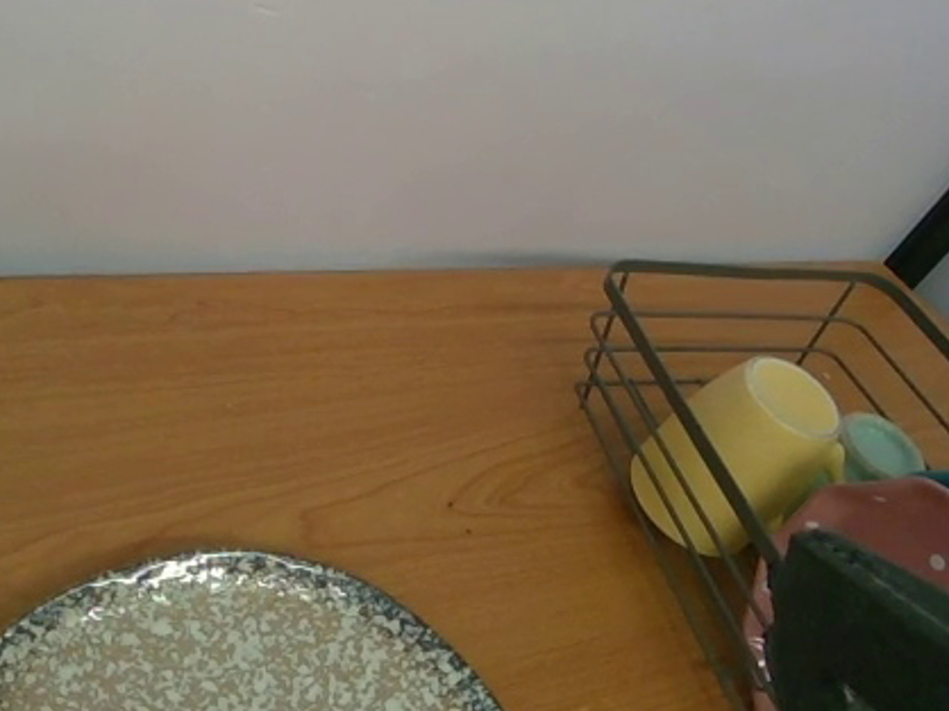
<question>Relative to the yellow mug at (768,419), does the gripper go away from or toward it when sliding slightly left in the camera's view?</question>
<answer>away from</answer>
<question>If the yellow mug at (768,419) slid a bit leftward in the camera's view, would the room between it and the gripper become smaller or larger?</question>
<answer>smaller</answer>
<question>Which side of the plate at (223,680) do I nudge, left or right, so it ends up farther from the middle of the image?</question>
<answer>right</answer>
